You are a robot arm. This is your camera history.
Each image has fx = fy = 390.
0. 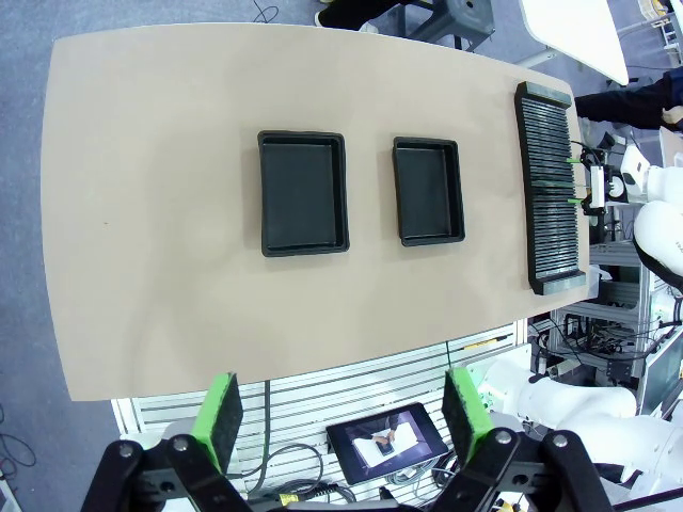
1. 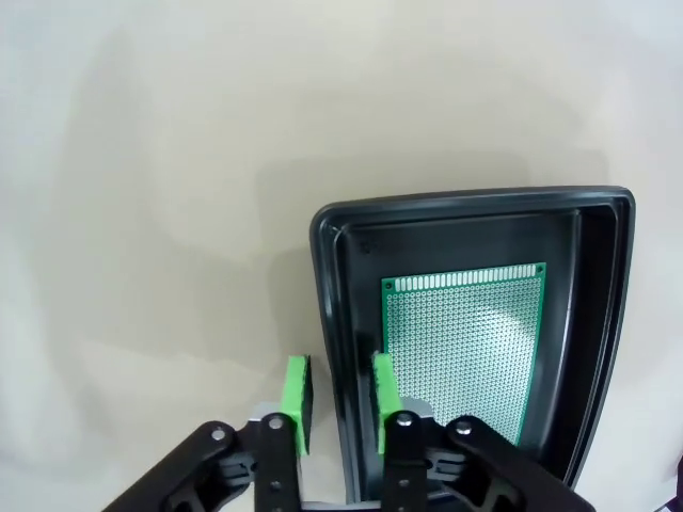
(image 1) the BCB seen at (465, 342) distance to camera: 170 mm
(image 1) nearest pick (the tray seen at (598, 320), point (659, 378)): the tray seen at (598, 320)
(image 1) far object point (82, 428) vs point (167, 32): point (82, 428)
